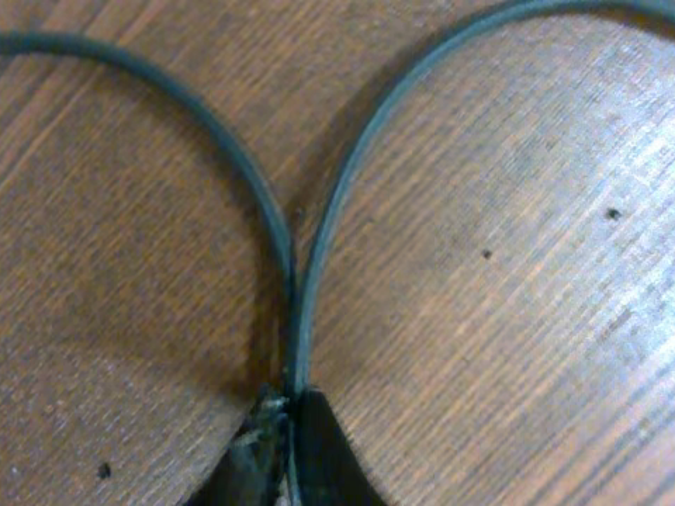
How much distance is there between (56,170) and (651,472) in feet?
0.481

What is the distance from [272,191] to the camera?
94 mm

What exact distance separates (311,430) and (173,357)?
36mm

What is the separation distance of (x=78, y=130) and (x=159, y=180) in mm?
19

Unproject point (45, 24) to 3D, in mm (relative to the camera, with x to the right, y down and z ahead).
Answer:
(-59, -46, 87)

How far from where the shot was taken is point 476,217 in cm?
9.9

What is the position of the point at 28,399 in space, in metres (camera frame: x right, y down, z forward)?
(-0.067, 0.032, 0.093)

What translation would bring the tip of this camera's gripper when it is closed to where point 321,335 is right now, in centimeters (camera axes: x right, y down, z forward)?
(0.5, -1.6, 0.3)

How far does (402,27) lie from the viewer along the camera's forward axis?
9.4 cm

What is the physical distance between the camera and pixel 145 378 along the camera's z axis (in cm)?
9.5

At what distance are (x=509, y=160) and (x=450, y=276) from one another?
0.089 feet

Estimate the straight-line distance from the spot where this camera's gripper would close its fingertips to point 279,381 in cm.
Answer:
0.8

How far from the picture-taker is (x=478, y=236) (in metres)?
0.099

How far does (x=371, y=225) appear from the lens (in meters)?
0.097

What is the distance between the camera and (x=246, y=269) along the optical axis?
9.5cm

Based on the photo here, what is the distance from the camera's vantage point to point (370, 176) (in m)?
0.096

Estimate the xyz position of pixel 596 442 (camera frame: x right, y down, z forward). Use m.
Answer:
(0.058, 0.043, 0.107)

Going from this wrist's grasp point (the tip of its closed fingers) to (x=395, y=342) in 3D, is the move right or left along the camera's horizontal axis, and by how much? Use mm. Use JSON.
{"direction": "right", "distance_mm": 21}

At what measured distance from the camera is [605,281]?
0.103 m

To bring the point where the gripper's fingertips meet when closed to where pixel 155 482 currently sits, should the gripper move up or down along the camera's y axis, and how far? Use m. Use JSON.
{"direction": "down", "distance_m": 0.017}

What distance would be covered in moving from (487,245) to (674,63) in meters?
0.053

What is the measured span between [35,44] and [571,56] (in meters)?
0.109
